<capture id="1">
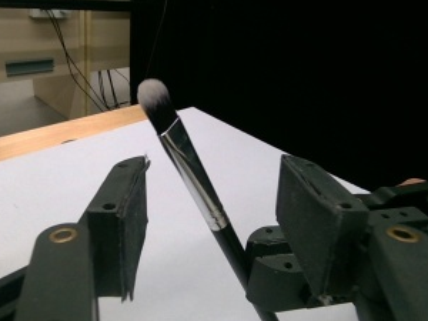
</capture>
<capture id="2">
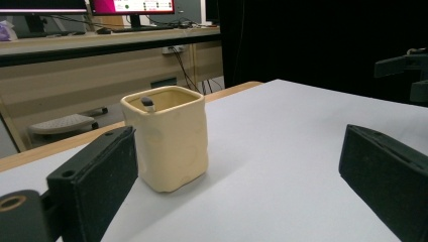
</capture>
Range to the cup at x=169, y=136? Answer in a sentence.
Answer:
The cup at x=169, y=136 appears at a camera distance of 23.7 centimeters.
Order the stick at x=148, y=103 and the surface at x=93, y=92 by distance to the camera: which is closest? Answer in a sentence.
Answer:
Looking at the stick at x=148, y=103 and the surface at x=93, y=92, what sits nearer the lens is the stick at x=148, y=103.
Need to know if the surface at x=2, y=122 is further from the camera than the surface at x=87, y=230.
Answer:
Yes.
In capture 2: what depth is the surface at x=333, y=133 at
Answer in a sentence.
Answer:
The image puts the surface at x=333, y=133 at a depth of 38.9 centimeters.
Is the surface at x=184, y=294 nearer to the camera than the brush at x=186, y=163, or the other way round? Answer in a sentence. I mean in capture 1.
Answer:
Of the brush at x=186, y=163 and the surface at x=184, y=294, nearest the camera position is the brush at x=186, y=163.
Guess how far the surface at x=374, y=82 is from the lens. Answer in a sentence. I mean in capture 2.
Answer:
From the lens, the surface at x=374, y=82 is about 105.4 centimeters away.
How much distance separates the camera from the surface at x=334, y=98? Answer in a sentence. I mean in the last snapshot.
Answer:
The range from the camera to the surface at x=334, y=98 is 54.6 centimeters.
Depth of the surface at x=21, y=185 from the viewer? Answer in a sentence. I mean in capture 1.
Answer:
The scene depth at the surface at x=21, y=185 is 33.3 centimeters.
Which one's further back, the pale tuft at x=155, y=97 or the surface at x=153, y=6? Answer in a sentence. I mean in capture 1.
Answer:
Of the two, the pale tuft at x=155, y=97 and the surface at x=153, y=6, the farther is the surface at x=153, y=6.
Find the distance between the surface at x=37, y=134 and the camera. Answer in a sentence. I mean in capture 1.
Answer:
The surface at x=37, y=134 lies at roughly 46.2 centimeters from the camera.
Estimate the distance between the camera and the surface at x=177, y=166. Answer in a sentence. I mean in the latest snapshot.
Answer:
The range from the camera to the surface at x=177, y=166 is 25.9 centimeters.
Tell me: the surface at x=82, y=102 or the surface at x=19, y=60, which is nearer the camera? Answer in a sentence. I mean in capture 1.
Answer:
Of the surface at x=19, y=60 and the surface at x=82, y=102, the one nearer the lens is the surface at x=19, y=60.
